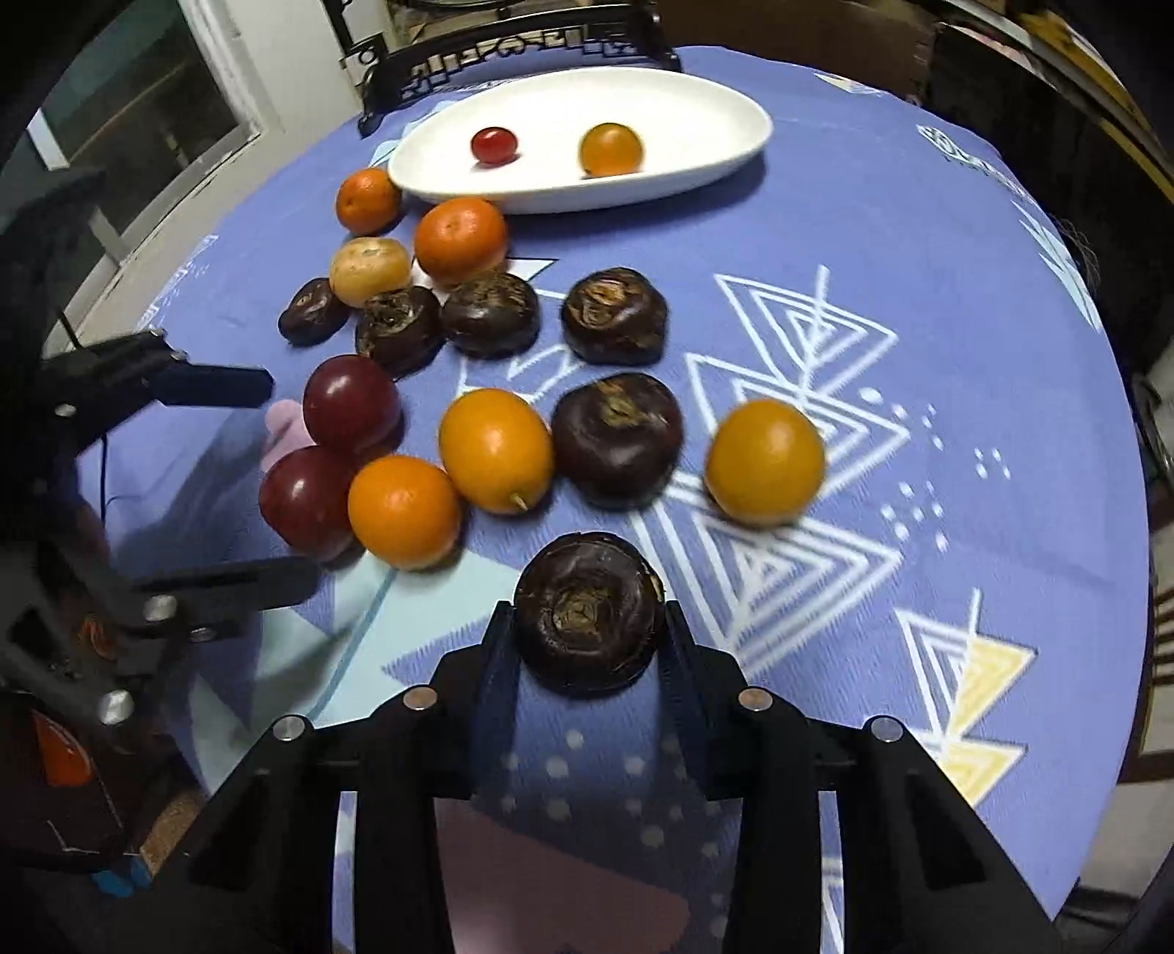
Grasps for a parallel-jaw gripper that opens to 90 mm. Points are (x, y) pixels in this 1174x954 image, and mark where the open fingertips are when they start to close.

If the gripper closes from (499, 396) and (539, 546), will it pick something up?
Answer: Yes

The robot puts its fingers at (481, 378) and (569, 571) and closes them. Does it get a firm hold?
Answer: Yes

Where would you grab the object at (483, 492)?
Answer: [[497, 380], [540, 572]]

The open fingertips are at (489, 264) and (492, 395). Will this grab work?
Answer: No

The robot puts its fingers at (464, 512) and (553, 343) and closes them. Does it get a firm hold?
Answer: No

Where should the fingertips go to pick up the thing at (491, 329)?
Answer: [[448, 394], [533, 263]]

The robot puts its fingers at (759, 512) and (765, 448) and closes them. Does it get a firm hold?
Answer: No

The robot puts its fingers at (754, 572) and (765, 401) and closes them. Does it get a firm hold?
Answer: Yes

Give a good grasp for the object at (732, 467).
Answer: [[678, 435], [836, 522]]

